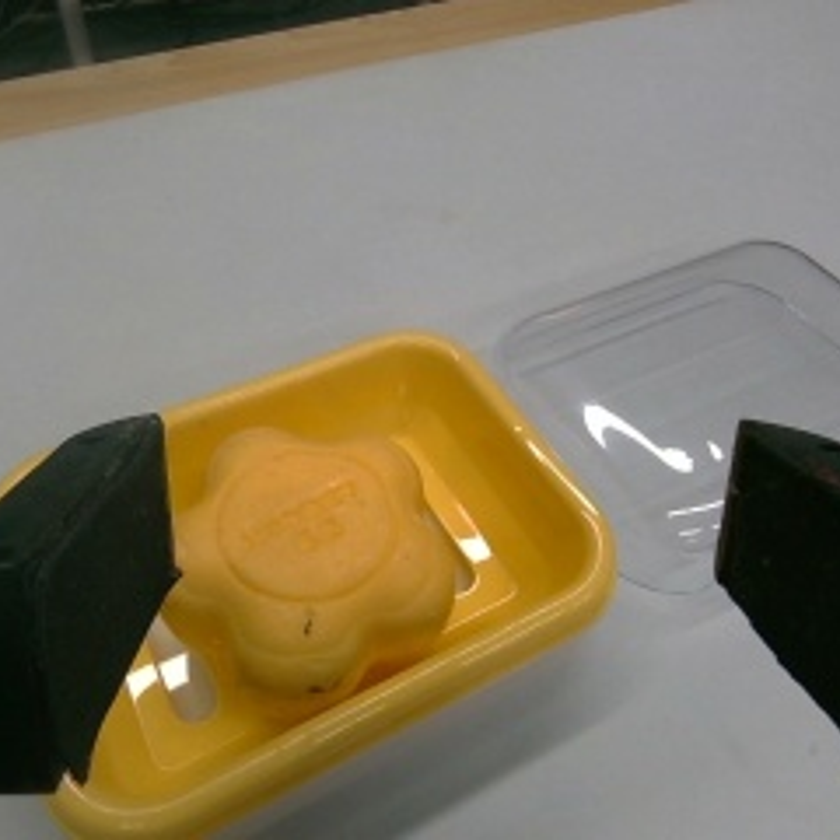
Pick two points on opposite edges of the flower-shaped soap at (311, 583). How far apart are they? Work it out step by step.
Physical size ≈ 5.5 cm
Opposite edges: (303, 709), (321, 447)
Apparent size = √((321 − 303)² + (709 − 447)²) = 263 px
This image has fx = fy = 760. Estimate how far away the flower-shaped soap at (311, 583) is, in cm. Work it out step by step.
Depth = focal length × physical size ÷ apparent size = 760 × 5.5 ÷ 263 = 15.9 cm
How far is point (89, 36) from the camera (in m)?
1.56
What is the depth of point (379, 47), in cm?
39.1
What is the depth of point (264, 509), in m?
0.16
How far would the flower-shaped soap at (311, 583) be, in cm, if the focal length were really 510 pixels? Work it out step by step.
Depth = focal length × physical size ÷ apparent size = 510 × 5.5 ÷ 263 = 10.7 cm
